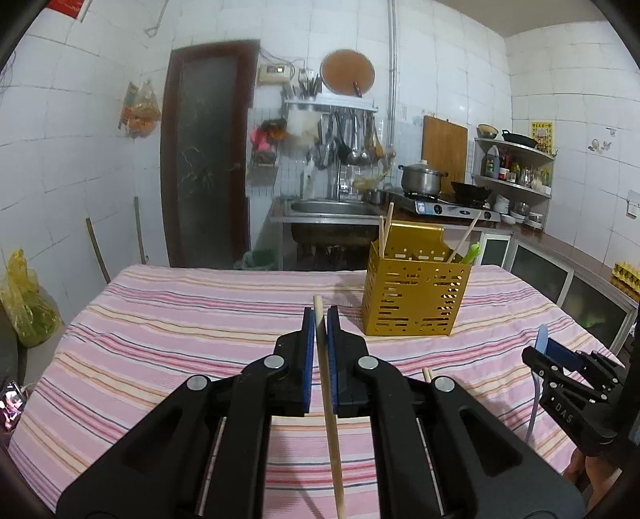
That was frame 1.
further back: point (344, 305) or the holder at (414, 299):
point (344, 305)
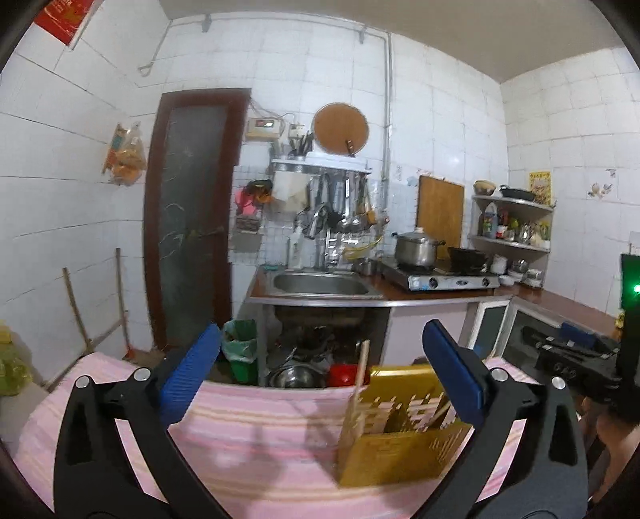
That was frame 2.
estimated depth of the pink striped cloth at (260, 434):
30.0 cm
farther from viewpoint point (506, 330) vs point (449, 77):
point (449, 77)
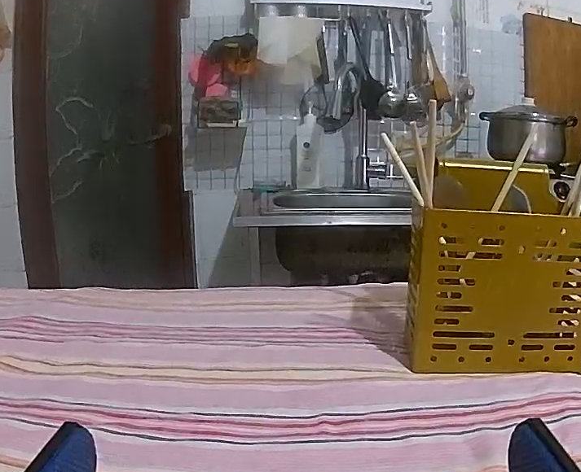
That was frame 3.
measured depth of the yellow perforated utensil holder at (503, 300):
35.8 cm
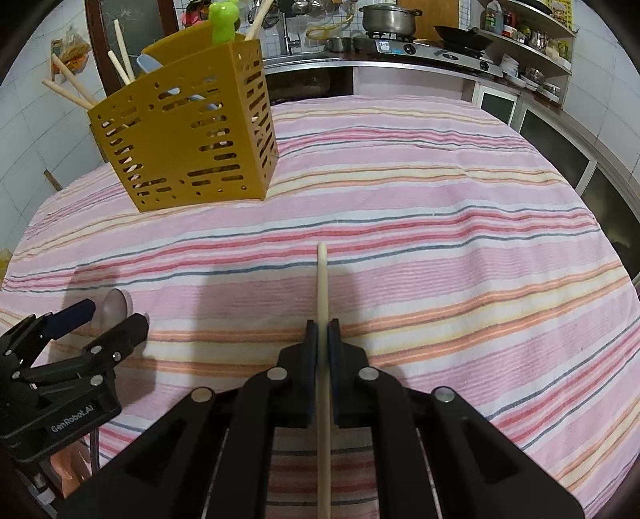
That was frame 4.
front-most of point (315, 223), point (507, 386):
point (507, 386)
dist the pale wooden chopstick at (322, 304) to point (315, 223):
6.3 cm
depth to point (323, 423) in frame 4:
9.5 cm
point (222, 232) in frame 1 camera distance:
162.8 cm
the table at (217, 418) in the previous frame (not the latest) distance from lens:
30.6 cm
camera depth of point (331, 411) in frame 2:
37.3 cm
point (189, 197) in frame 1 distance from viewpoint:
150.7 cm
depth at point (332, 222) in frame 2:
136.8 cm
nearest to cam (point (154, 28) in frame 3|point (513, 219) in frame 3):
point (513, 219) in frame 3
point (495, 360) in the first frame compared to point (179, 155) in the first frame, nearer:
point (495, 360) in the first frame
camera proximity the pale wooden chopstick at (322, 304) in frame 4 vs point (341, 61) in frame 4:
the pale wooden chopstick at (322, 304) in frame 4
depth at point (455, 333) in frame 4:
11.2 cm
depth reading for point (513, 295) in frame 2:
118.6 cm
